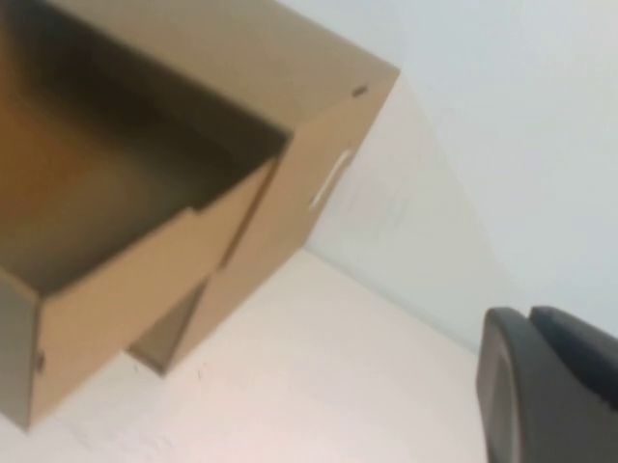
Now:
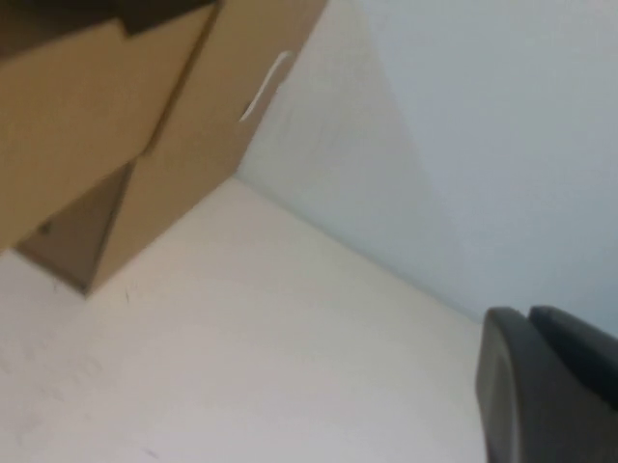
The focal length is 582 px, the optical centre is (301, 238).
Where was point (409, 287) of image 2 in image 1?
[469, 362]
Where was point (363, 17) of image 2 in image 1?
[426, 112]
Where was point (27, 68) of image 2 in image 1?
[121, 266]
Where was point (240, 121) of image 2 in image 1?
[307, 208]
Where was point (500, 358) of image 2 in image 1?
on the gripper
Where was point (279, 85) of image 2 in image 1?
[345, 169]
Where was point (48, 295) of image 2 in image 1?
[131, 378]
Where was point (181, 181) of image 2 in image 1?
[249, 271]
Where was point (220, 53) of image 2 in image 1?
[286, 179]
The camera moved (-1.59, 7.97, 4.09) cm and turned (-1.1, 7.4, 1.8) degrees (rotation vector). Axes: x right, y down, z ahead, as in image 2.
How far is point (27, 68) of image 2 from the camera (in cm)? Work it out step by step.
In image 1: (121, 266)
Lens distortion: small
Corrected for the turn = (121, 266) rotated by (1.1, -7.4, -1.8) degrees = (36, 263)
Shift in y = 263 - 68 = 195 px
Pixels from centre = 263 - 238 = 25 px
Depth = (focal length * move down - pixels from centre * move ahead) / shift = (582 * 7.97 - 25 * 4.09) / 195 = (4638.54 - 102.25) / 195 = 4536.29 / 195 = 23.3 cm
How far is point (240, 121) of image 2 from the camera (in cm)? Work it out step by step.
In image 1: (307, 208)
Lens distortion: small
Corrected for the turn = (307, 208) rotated by (1.1, -7.4, -1.8) degrees = (230, 198)
Shift in y = 198 - 121 = 77 px
Pixels from centre = 198 - 238 = -40 px
Depth = (focal length * move down - pixels from centre * move ahead) / shift = (582 * 7.97 - (-40) * 4.09) / 77 = (4638.54 - (-163.6)) / 77 = 4802.14 / 77 = 62.4 cm
